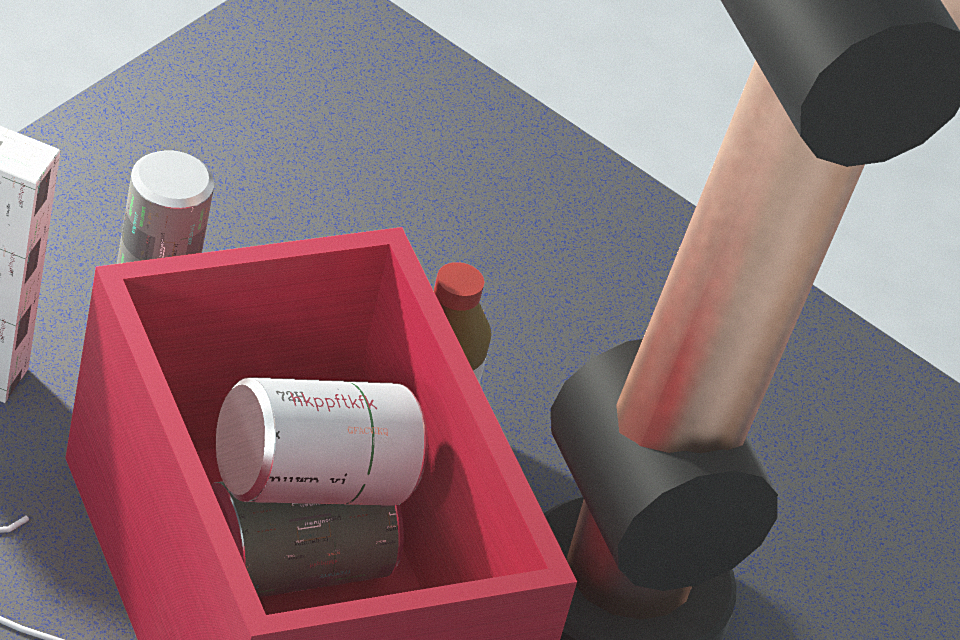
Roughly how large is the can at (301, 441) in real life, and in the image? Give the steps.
Real size ≈ 12.7 cm
Endpoints: (216, 438), (427, 446)
Size in pixels = sqrt((427 - 216)^2 + (446 - 438)^2) = 211 px
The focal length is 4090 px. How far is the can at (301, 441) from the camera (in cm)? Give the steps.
Depth = focal length * real size / size in pixels = 4090 * 12.7 / 211 = 246.2 cm
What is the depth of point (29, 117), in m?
4.11
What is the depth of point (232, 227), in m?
2.77
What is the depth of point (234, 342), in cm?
255.1
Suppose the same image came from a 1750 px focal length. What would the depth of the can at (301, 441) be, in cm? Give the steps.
Depth = focal length * real size / size in pixels = 1750 * 12.7 / 211 = 105.3 cm
